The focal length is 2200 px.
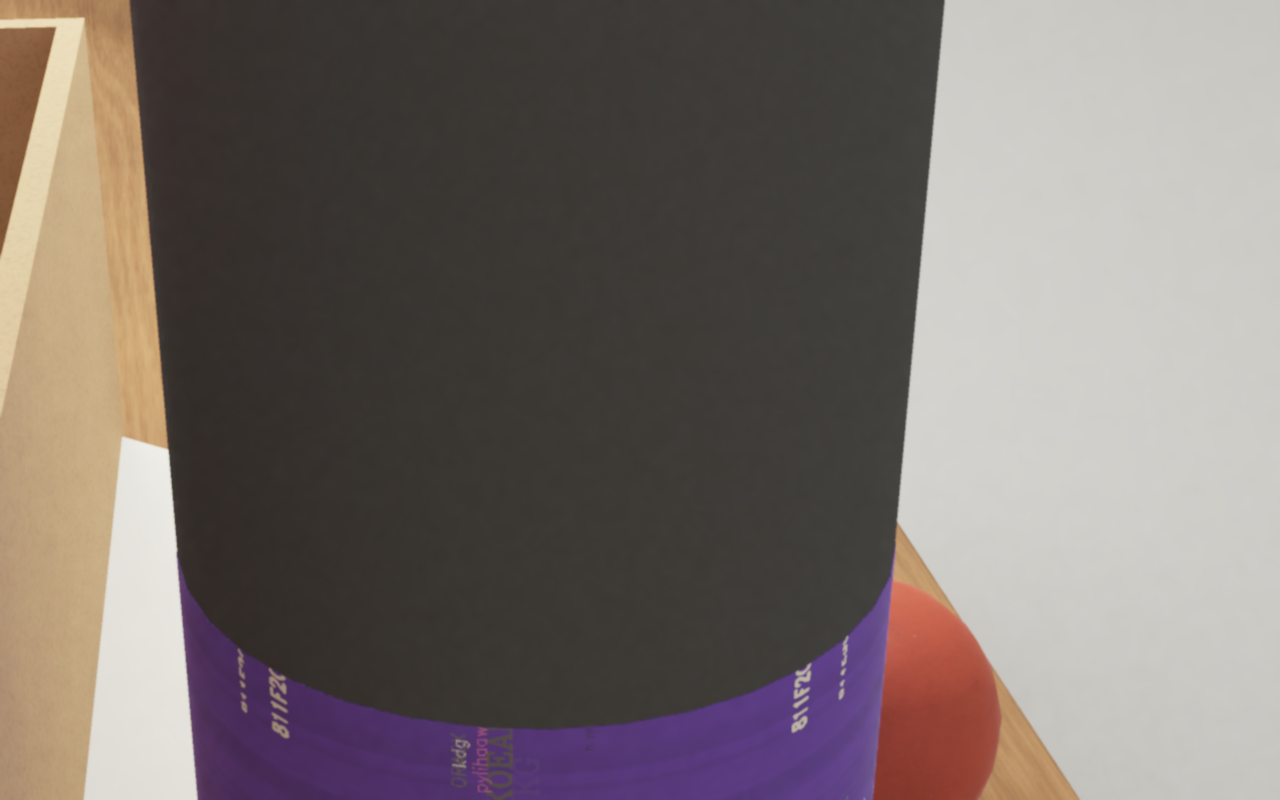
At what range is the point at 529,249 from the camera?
208 millimetres

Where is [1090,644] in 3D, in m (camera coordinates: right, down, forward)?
(0.364, 0.197, 1.778)

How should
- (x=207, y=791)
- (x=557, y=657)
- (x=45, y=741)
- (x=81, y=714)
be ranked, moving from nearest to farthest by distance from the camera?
(x=557, y=657) → (x=207, y=791) → (x=45, y=741) → (x=81, y=714)

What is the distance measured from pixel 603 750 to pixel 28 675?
0.609 ft

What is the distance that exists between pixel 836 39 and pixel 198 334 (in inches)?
2.90

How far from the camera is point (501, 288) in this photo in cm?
21.0

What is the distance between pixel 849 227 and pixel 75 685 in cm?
28.8

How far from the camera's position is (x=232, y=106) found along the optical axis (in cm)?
21.2

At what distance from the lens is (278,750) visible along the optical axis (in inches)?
9.73

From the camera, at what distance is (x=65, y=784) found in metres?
0.43

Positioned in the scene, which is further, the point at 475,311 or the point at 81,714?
the point at 81,714

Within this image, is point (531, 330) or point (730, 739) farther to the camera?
point (730, 739)

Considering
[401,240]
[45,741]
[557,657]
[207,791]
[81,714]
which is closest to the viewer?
[401,240]

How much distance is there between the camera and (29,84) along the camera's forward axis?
0.56m

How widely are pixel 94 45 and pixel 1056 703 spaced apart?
40.95 inches

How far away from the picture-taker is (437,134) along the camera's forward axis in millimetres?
203

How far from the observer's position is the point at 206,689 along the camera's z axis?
0.26 m

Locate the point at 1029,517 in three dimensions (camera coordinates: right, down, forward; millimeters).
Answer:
(346, 104, 1955)

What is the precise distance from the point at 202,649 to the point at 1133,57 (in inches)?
116.98

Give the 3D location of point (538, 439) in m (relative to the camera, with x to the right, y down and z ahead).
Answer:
(-0.010, 0.004, 0.217)

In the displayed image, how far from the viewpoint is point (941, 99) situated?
2914 mm

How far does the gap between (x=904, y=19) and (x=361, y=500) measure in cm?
7.3

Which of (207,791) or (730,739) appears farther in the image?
(207,791)
